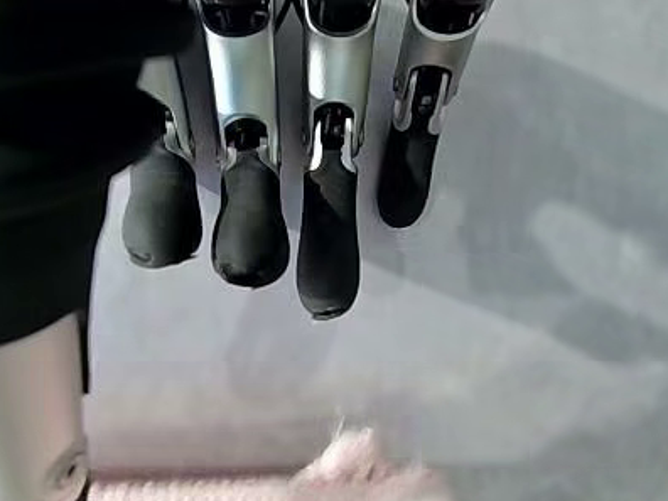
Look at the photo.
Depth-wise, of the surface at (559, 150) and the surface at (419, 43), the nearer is the surface at (419, 43).
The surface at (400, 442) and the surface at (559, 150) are 132 millimeters apart.
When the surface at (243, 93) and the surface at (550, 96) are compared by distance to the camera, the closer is the surface at (243, 93).
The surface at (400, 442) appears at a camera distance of 227 millimeters.
